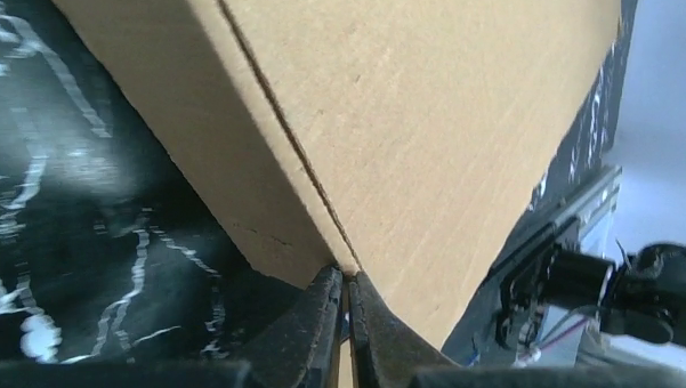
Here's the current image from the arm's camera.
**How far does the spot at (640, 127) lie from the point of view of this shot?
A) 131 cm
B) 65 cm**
B) 65 cm

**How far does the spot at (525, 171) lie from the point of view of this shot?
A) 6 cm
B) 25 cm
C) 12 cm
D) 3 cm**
B) 25 cm

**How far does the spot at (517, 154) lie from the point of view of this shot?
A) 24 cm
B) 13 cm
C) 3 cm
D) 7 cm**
A) 24 cm

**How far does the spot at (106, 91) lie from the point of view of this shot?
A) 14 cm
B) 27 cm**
A) 14 cm

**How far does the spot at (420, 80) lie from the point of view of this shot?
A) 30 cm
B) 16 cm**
B) 16 cm

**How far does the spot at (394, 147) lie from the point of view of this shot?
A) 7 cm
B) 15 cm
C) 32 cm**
B) 15 cm

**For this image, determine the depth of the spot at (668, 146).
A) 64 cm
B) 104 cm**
A) 64 cm

